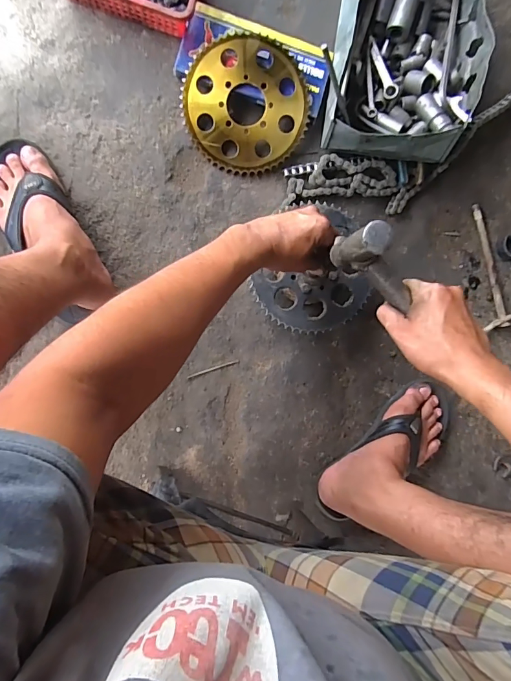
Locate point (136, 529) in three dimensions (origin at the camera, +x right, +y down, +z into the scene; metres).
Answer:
(-0.093, 0.148, 0.316)

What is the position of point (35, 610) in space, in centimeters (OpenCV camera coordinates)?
(-9.5, 11.6, 17.4)

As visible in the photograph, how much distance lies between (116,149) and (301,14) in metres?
0.396

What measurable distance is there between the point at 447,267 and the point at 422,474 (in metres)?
0.374

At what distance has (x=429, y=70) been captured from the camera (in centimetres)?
64.7

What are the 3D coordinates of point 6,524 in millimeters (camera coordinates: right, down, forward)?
(-107, 79, 172)

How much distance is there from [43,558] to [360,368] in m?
0.603

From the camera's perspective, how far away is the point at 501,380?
0.358 metres

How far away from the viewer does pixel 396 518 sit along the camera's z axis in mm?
528

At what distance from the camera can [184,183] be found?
25.96 inches

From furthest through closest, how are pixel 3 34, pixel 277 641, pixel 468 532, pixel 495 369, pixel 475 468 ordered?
pixel 475 468, pixel 3 34, pixel 468 532, pixel 495 369, pixel 277 641

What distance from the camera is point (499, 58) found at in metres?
0.736

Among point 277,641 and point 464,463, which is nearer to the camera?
point 277,641

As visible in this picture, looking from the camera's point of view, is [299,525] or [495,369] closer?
[495,369]

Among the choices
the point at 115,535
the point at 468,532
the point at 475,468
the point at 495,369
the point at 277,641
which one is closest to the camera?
the point at 277,641

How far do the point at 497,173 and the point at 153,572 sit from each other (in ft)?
2.766

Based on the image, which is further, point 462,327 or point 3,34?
point 3,34

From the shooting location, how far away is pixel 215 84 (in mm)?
628

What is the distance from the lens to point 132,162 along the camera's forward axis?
0.639 metres

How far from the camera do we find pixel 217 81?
2.059 ft

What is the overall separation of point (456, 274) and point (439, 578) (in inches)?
20.62

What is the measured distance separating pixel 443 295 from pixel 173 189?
0.461 metres

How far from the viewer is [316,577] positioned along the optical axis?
39.7cm
